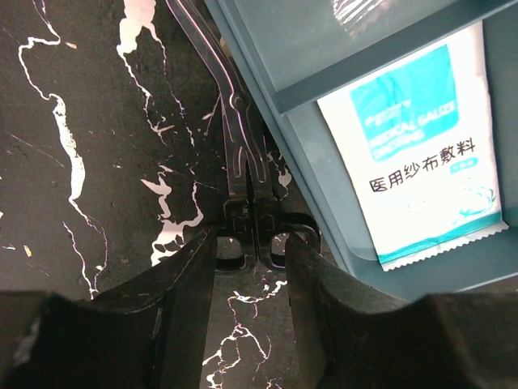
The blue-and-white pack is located 0.08m from the end effector's fingertips.
